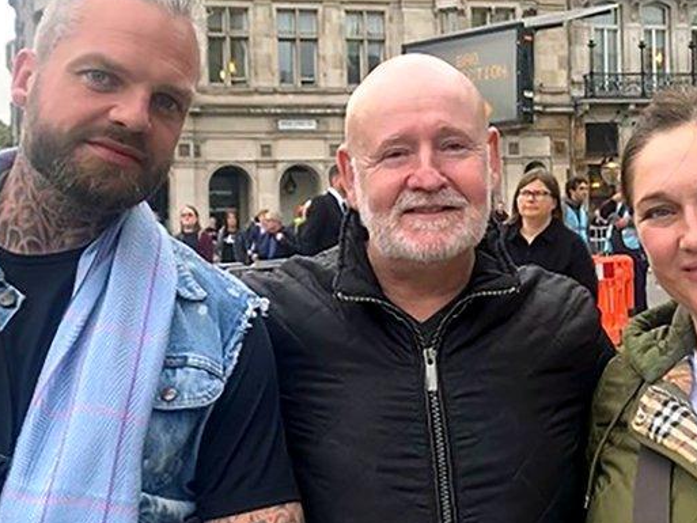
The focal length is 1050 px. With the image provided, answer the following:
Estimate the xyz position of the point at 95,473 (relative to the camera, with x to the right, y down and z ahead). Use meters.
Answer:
(-0.40, 0.33, 1.67)

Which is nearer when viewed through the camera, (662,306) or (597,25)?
(662,306)

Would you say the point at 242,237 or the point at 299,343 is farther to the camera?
the point at 242,237

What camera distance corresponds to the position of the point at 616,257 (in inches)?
435

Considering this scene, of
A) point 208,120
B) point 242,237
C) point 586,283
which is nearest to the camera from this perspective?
point 586,283

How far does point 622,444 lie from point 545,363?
0.79 feet

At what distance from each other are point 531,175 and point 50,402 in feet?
17.3

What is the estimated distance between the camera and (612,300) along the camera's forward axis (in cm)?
1038

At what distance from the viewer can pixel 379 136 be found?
2.10 meters

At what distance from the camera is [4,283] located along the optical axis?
6.02ft

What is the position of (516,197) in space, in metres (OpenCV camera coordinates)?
(1.10, -0.42, 6.80)

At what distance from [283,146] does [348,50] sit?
151 inches

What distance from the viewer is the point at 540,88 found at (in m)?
34.1

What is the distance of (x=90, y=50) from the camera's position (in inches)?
70.5

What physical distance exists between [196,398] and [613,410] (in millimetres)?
793

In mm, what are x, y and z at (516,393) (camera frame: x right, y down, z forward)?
(330, 258, 2039)

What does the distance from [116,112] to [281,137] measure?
30.4 meters

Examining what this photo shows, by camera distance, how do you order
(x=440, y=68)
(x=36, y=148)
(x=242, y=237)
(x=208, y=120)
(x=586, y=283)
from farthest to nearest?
(x=208, y=120) > (x=242, y=237) > (x=586, y=283) > (x=440, y=68) > (x=36, y=148)

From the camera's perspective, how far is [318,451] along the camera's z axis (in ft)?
6.74

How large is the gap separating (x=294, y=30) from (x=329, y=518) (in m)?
31.7

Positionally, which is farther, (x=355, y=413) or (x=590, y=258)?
(x=590, y=258)

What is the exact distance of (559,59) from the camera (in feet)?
113

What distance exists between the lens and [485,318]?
81.8 inches
